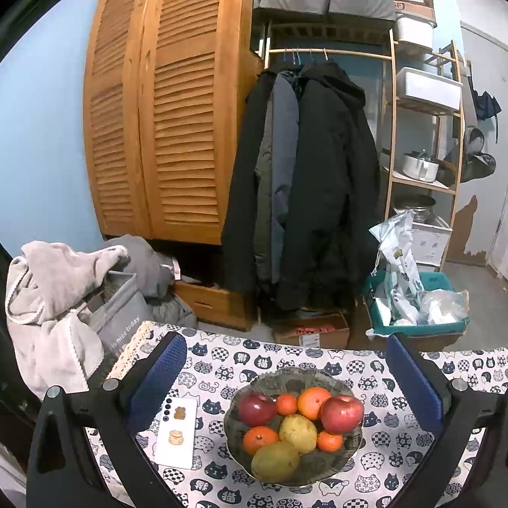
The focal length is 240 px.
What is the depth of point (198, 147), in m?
0.67
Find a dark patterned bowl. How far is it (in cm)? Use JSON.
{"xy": [317, 464], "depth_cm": 30.8}
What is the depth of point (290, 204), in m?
0.62
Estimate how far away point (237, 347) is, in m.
0.53
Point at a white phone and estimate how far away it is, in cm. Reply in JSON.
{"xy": [178, 413], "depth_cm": 37.7}
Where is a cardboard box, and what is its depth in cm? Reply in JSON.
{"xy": [285, 330], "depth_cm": 93.3}
